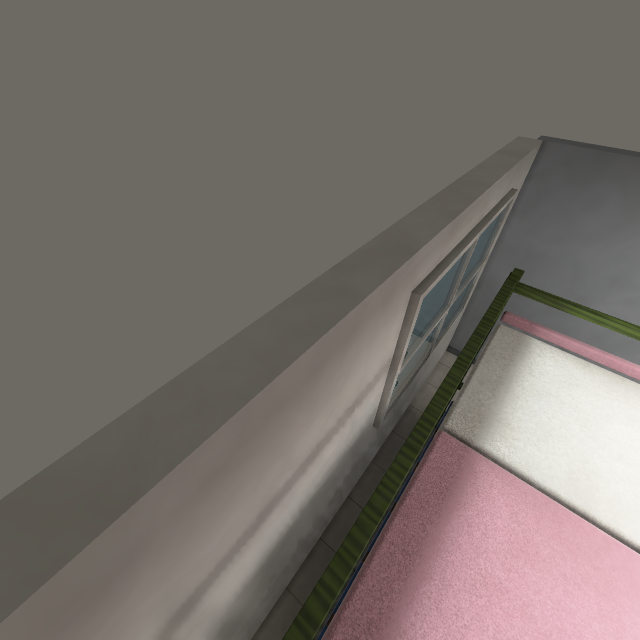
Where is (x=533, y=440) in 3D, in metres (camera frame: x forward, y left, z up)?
(1.791, -1.220, -0.688)

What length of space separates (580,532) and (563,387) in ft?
2.961

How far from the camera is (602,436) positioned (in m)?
1.822

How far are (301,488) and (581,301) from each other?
338.5 centimetres

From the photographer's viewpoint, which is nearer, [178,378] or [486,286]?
[178,378]

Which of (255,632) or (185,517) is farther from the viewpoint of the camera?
(255,632)

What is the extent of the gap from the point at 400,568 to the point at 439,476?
0.470 m

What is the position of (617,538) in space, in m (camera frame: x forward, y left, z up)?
(1.484, -1.409, -1.034)

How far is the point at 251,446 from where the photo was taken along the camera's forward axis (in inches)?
34.66

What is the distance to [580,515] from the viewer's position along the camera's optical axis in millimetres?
1552

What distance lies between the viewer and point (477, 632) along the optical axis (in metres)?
1.210

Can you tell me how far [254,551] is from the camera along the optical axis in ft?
4.531

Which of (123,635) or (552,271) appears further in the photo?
(552,271)

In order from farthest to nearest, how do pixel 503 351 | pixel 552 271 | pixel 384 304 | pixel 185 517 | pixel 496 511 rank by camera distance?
pixel 552 271 > pixel 503 351 > pixel 496 511 > pixel 384 304 > pixel 185 517

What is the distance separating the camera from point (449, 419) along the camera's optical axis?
6.145 ft

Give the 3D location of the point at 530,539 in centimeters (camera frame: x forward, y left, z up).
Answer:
(143.9, -96.6, -100.7)

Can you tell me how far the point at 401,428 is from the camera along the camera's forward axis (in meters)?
3.684

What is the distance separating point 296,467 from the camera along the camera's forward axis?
1313 millimetres

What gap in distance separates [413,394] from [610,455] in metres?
2.086

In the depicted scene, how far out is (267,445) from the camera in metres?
0.967

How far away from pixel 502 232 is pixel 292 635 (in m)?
3.653

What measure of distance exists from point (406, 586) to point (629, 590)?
3.085ft

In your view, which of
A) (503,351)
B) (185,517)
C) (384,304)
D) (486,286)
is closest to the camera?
(185,517)
